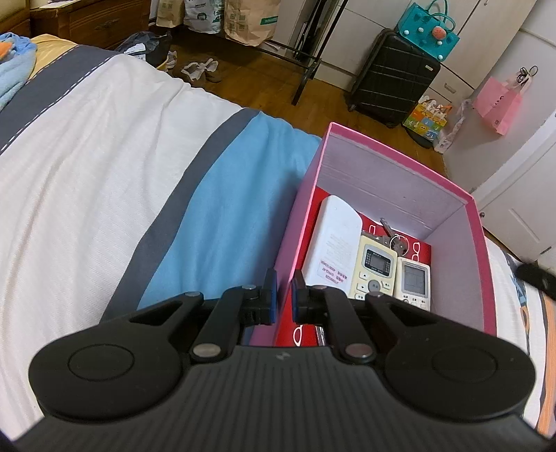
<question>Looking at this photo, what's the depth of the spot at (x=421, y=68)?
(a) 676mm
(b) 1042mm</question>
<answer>(b)</answer>
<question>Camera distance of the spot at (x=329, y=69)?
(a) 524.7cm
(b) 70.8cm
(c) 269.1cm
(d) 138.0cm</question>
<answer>(d)</answer>
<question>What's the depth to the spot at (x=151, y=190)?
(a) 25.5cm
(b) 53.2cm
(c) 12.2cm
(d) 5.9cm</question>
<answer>(a)</answer>
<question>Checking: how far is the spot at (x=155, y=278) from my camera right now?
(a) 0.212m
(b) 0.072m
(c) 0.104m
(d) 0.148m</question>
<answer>(a)</answer>
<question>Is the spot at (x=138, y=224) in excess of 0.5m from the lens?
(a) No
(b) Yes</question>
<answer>(a)</answer>
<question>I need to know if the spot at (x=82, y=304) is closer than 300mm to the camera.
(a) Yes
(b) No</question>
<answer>(a)</answer>
